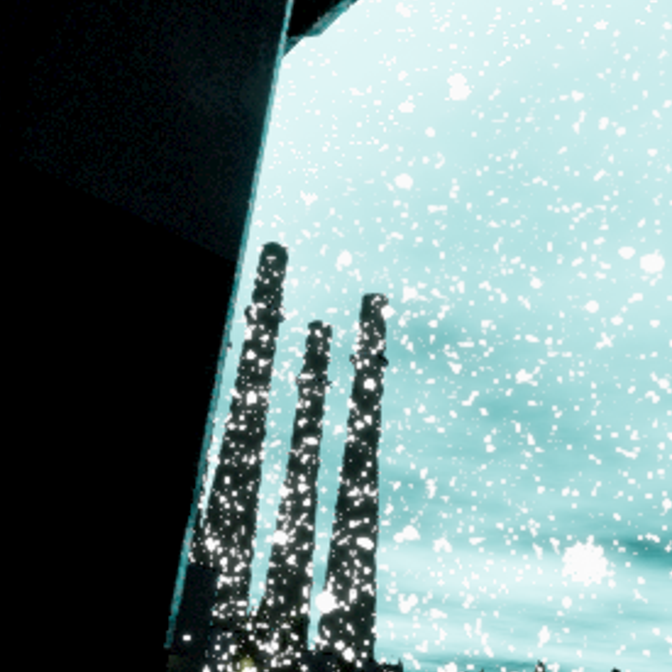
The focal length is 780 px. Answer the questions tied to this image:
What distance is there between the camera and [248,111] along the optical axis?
329 cm

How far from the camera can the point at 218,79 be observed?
323 cm

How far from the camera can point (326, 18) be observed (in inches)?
242

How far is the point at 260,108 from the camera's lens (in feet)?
10.9

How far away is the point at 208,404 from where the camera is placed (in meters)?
2.75

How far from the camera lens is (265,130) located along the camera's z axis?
334 centimetres

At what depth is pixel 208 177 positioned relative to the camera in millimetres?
3045

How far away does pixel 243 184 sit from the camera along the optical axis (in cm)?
315
